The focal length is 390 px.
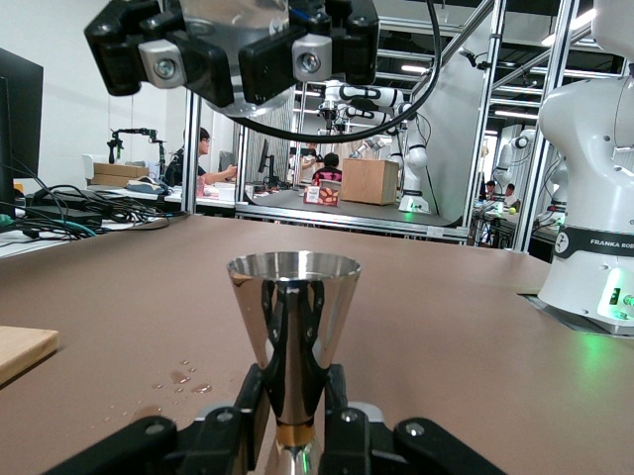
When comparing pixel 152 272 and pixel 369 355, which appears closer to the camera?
pixel 369 355

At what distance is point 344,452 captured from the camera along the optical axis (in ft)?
0.309

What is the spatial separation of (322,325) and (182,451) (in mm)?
53

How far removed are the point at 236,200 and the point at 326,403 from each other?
1982 mm

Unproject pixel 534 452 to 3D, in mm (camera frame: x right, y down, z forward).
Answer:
(167, 165, 296)

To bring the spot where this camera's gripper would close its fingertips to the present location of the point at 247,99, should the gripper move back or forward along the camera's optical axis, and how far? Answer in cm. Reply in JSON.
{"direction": "forward", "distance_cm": 6.9}

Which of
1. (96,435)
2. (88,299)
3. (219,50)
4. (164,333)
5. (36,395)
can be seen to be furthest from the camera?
(88,299)

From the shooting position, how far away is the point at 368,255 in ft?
3.301

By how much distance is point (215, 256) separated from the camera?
814 millimetres

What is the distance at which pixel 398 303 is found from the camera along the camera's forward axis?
0.636m

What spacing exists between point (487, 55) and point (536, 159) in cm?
84.6

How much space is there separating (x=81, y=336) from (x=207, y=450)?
1.270ft

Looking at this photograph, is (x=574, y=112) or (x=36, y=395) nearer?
(x=36, y=395)

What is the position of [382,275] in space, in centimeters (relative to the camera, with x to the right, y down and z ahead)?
(13.2, 7.2, 81.2)

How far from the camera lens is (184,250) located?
0.836 m

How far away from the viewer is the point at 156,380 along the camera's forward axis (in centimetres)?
34.1

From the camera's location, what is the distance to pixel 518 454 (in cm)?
29.1

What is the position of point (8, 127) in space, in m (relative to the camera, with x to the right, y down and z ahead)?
(-0.709, -0.261, 0.865)

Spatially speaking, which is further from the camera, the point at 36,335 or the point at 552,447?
the point at 36,335

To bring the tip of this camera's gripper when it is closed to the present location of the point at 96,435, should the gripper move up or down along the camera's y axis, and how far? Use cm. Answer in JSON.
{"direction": "down", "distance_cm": 7.4}

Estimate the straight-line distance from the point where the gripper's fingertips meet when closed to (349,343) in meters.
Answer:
0.306

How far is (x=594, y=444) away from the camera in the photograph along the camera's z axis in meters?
0.313

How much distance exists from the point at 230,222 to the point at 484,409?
3.624ft

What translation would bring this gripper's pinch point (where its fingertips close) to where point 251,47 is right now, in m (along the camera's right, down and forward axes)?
(-0.029, -0.173, 0.053)

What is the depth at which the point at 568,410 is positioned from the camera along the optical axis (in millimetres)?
360

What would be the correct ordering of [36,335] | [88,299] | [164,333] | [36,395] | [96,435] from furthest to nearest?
[88,299]
[164,333]
[36,335]
[36,395]
[96,435]

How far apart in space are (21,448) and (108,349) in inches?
5.52
